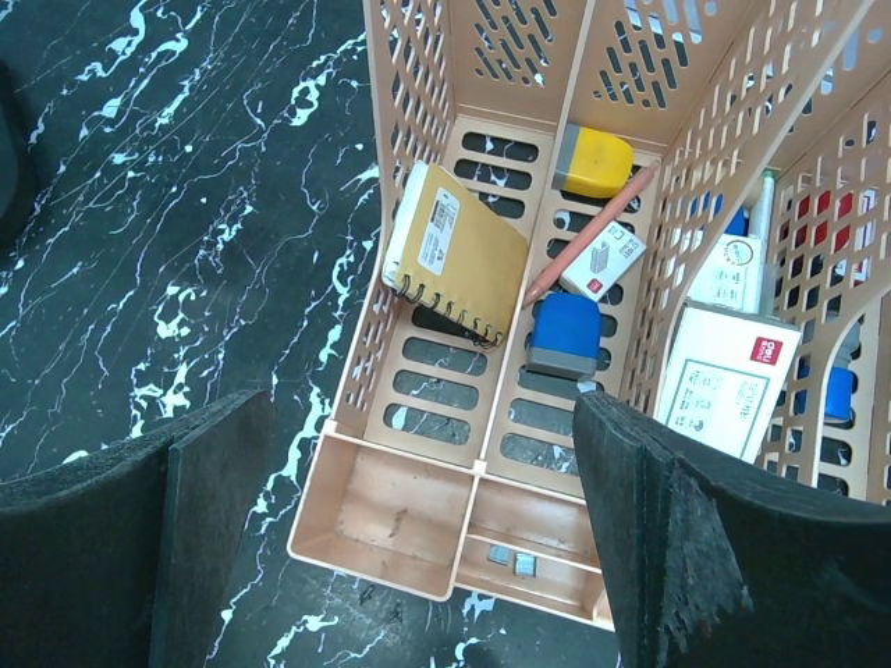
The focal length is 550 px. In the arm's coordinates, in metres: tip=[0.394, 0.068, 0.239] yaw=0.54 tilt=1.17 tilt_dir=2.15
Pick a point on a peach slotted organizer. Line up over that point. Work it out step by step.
Peach slotted organizer: pixel (443, 486)
Where the gripper would land: (450, 459)
Offset right in the picture ≈ -0.004 m
Offset up in the picture ≈ -0.017 m
Picture right, in the arm's axes = (cos(yaw), sin(yaw)) = (cos(0.54), sin(0.54)) = (0.858, 0.514)
Picture up, in the arm's axes = (-sin(yaw), cos(yaw)) = (-0.514, 0.858)
Move = offset right * picture right + offset up * picture up = -0.004 * (0.858, 0.514) + (-0.017) * (-0.514, 0.858) = (0.005, -0.017) m
Goal = tip + move = (0.394, 0.068) + (0.005, -0.017) = (0.399, 0.051) m
Distance to move = sqrt(0.005^2 + (-0.017)^2) = 0.018 m
Lined up before the move (within 0.02 m)? 0.018 < 0.02, so yes
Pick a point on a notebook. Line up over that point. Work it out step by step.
Notebook: pixel (455, 258)
Where the gripper would land: (450, 459)
Offset right in the picture ≈ 0.006 m
Offset up in the picture ≈ 0.114 m
Picture right, in the arm's axes = (cos(yaw), sin(yaw)) = (cos(0.54), sin(0.54)) = (0.858, 0.514)
Picture up, in the arm's axes = (-sin(yaw), cos(yaw)) = (-0.514, 0.858)
Move = offset right * picture right + offset up * picture up = 0.006 * (0.858, 0.514) + 0.114 * (-0.514, 0.858) = (-0.053, 0.101) m
Goal = tip + move = (0.394, 0.068) + (-0.053, 0.101) = (0.341, 0.169) m
Distance to move = sqrt((-0.053)^2 + 0.101^2) = 0.114 m
Lined up before the move (within 0.02 m)? 0.114 >= 0.02, so no
